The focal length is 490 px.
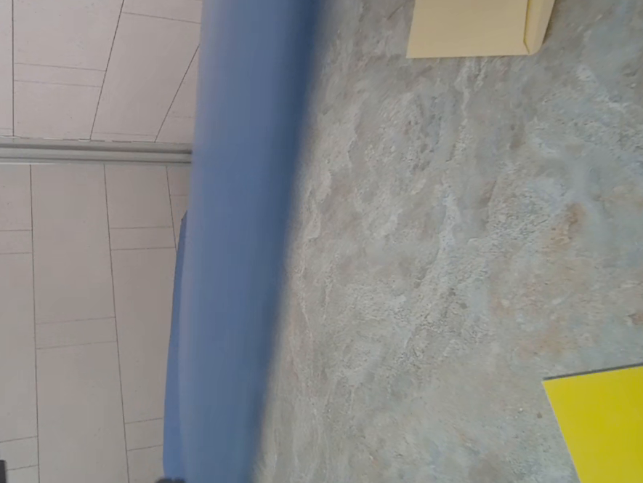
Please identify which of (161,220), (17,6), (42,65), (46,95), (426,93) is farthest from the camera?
(161,220)

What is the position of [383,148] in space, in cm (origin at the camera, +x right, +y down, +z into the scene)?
(5.2, -8.2, 49.2)

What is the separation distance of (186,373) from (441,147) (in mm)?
394

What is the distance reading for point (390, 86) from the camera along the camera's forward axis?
48.2 centimetres

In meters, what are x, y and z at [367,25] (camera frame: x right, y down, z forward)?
(0.040, -0.198, 0.502)

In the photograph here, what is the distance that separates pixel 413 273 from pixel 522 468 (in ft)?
0.49

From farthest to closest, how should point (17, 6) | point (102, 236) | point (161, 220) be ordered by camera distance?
point (161, 220) > point (102, 236) > point (17, 6)

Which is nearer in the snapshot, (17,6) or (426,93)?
(426,93)

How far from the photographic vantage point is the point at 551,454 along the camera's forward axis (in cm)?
38.1

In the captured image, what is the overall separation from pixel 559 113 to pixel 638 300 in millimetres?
113

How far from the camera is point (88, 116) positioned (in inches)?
29.34

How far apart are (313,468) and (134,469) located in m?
0.30

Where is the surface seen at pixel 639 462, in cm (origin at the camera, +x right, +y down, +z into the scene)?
(16.7, 11.3, 33.9)

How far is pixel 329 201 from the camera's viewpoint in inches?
22.17

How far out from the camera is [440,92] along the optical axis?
43.7 cm

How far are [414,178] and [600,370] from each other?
18.4 cm

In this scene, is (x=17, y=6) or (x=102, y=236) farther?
(x=102, y=236)

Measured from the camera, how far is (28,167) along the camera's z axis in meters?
0.75

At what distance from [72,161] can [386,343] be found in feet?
2.05

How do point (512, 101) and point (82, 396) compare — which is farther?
point (82, 396)

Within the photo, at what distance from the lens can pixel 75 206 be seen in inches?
30.70

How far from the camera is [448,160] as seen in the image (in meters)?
0.43

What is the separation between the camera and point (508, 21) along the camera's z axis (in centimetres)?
38.5
